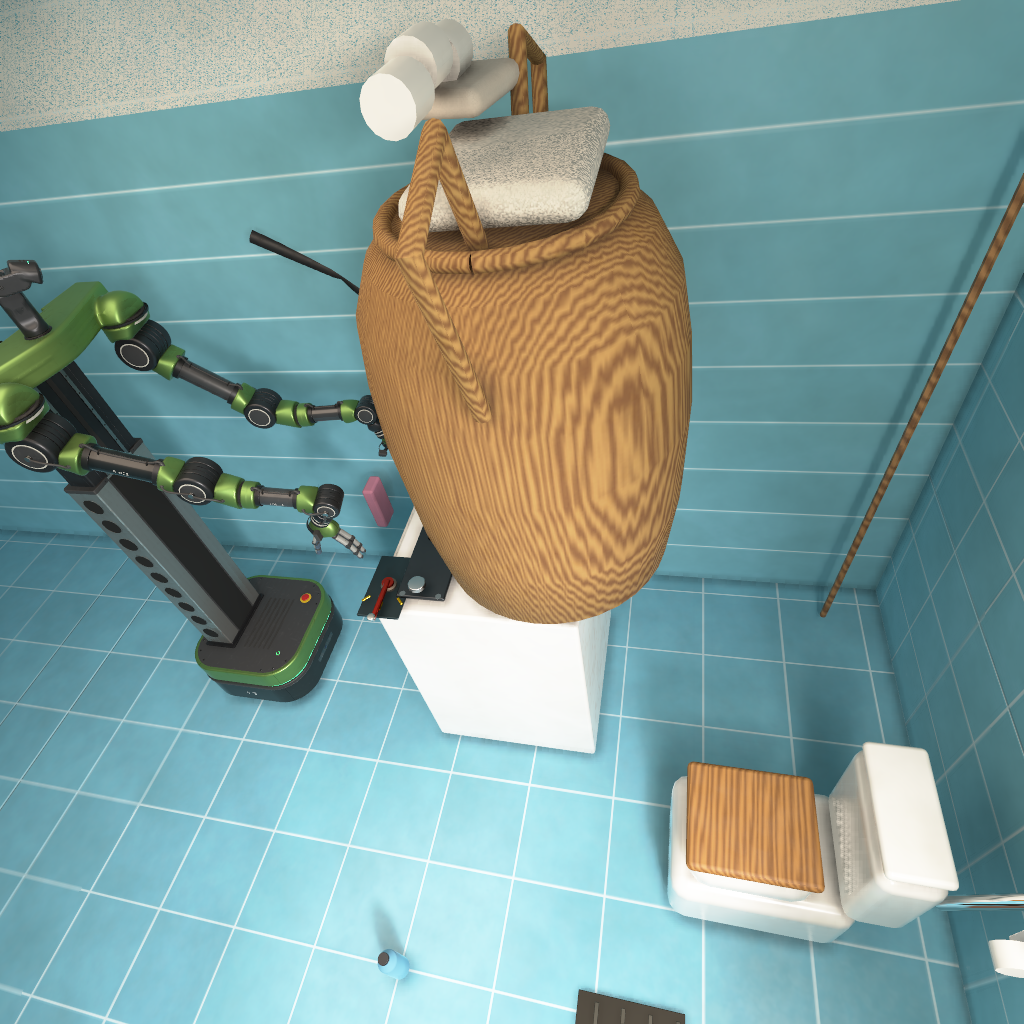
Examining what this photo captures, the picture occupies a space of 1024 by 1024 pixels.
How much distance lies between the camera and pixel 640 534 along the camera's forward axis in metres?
1.39

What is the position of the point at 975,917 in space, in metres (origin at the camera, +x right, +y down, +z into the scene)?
(1.233, 1.078, 1.647)

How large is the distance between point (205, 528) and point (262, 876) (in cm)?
125.8

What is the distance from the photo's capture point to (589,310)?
3.300 feet

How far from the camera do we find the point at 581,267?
99.5 cm

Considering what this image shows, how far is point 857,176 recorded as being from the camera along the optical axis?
1481mm

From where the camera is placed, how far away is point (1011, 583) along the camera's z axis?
61.06 inches

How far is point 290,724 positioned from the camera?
100.09 inches

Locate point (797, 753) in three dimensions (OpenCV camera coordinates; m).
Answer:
(0.999, 0.845, 2.168)

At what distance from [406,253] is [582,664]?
1.34m

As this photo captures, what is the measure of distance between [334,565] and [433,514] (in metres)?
1.90

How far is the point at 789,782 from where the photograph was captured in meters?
1.68

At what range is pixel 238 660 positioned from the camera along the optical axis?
2485mm

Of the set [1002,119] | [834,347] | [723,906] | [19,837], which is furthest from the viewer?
[19,837]

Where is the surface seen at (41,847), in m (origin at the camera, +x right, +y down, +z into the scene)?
(-1.786, 1.274, 2.351)

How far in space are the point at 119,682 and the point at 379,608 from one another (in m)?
1.83

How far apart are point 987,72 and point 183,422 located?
2.80 metres

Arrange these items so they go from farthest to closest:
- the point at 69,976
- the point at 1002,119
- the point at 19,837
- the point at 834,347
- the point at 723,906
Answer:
the point at 19,837 → the point at 69,976 → the point at 834,347 → the point at 723,906 → the point at 1002,119

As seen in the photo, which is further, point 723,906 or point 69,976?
point 69,976

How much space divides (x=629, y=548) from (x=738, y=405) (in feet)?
2.94

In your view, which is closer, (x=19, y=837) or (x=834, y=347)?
(x=834, y=347)

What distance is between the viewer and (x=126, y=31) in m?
1.56

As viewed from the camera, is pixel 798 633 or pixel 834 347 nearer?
pixel 834 347
